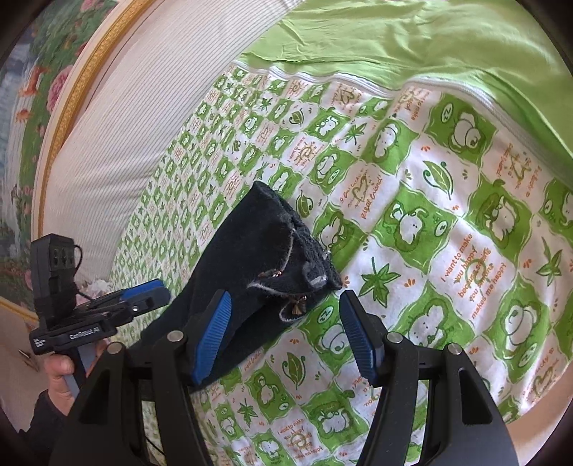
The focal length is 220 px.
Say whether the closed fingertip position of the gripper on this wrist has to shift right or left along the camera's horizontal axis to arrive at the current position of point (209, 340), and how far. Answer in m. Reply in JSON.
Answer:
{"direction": "left", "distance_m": 0.032}

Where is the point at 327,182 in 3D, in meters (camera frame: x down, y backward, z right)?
(-0.043, -0.172, 0.034)

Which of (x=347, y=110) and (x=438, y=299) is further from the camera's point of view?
(x=347, y=110)

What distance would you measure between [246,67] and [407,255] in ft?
1.640

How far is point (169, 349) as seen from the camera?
0.065 m

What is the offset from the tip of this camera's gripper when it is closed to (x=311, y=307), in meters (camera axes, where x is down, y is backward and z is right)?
(0.010, -0.011, 0.017)

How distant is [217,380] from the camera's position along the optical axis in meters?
0.192

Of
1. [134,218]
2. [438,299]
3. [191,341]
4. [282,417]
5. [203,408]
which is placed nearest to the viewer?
[191,341]

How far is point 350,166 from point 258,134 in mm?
174

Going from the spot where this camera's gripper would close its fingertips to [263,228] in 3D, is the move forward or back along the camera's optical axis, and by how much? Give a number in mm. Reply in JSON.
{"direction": "forward", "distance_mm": 36}

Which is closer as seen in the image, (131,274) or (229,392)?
(229,392)

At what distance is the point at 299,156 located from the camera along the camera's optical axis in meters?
0.213

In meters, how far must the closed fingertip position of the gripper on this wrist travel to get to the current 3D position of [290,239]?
0.040

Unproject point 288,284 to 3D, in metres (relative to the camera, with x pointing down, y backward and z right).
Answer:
(0.029, -0.132, 0.002)

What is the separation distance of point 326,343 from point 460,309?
0.084 metres

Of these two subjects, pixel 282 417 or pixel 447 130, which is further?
pixel 282 417

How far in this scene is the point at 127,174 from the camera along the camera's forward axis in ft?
1.596

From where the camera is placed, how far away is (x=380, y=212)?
12.8 cm

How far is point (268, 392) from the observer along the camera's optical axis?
0.145 metres

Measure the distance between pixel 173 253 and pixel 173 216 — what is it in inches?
3.23

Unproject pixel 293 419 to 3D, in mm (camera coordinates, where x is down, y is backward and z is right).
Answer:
(136, -123, 7)

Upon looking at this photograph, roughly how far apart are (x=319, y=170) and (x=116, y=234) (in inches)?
27.67

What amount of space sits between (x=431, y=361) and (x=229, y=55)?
645 millimetres

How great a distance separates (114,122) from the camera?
1.273 feet

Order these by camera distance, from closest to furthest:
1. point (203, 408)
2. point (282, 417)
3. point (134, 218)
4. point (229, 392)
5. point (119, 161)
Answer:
point (282, 417) → point (229, 392) → point (203, 408) → point (119, 161) → point (134, 218)

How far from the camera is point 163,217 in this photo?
0.465m

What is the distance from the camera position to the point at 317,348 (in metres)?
0.131
